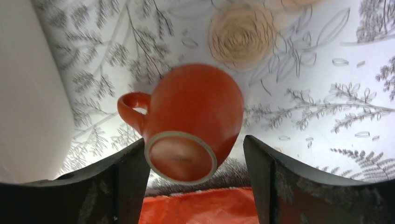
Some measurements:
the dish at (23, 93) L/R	Left.
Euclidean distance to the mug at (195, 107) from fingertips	4.9 cm.
